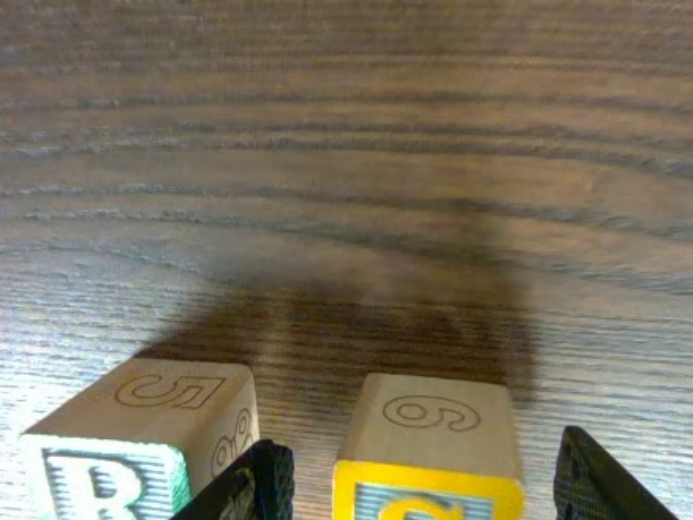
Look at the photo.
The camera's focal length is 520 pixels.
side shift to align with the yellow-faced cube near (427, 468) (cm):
0.4 right
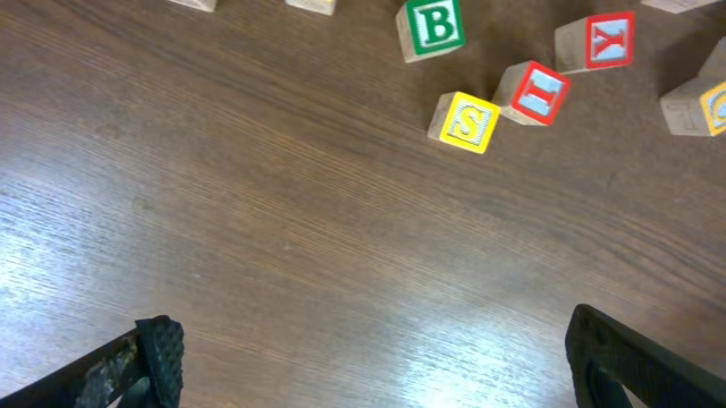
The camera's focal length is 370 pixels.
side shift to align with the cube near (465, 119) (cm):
6.2 right
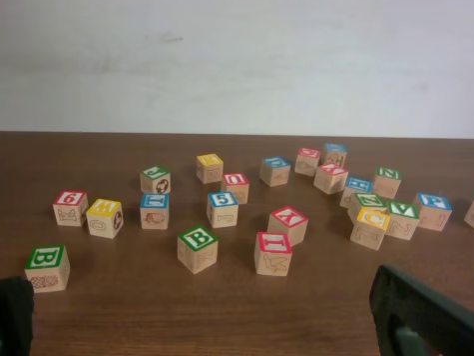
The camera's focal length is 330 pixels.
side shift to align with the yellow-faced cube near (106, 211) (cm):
9.6 left
